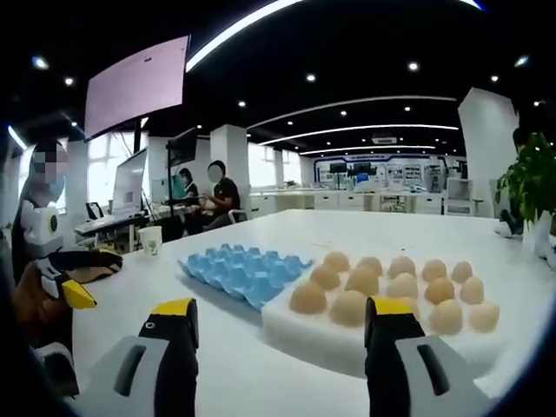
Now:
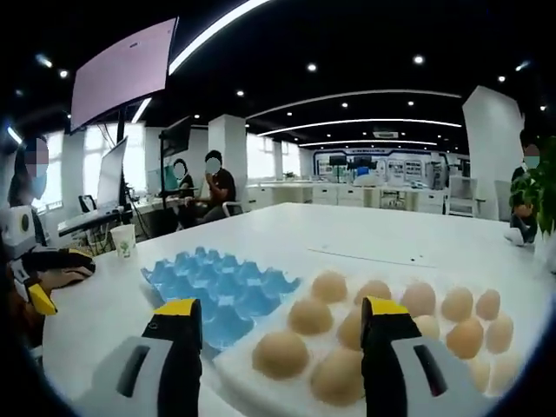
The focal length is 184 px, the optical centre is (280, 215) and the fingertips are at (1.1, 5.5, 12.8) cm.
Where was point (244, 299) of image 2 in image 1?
[274, 274]
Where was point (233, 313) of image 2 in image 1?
[267, 282]
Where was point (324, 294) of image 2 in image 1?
[332, 267]
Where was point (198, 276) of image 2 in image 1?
[233, 262]
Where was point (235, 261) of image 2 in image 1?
[259, 252]
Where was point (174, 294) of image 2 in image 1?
[214, 277]
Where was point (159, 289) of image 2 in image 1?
[201, 273]
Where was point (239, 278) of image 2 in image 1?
[266, 262]
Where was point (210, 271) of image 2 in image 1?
[241, 258]
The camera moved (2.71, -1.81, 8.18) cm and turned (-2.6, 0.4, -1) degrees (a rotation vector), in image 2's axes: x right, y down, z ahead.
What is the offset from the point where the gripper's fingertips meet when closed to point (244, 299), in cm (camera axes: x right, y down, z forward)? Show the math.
Same point in image 1: (274, 274)
Lens distortion: too large to triangulate
Depth ≈ 18.5 cm
Right of the camera ≈ -4.0 cm
Down from the camera ≈ 9.3 cm
From the fingertips = (right, down, depth) − fingertips = (-4.0, 9.3, 18.5) − (1.1, 5.5, 12.8) = (-5.1, 3.8, 5.7) cm
Would closing now pinch that exact spot? no
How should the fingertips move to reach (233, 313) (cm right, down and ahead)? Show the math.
Same point in image 1: (267, 282)
Lens distortion: too large to triangulate
Depth ≈ 16.4 cm
Right of the camera ≈ -4.9 cm
Down from the camera ≈ 10.0 cm
From the fingertips = (right, down, depth) − fingertips = (-4.9, 10.0, 16.4) − (1.1, 5.5, 12.8) = (-6.0, 4.5, 3.6) cm
Would closing now pinch that exact spot? no
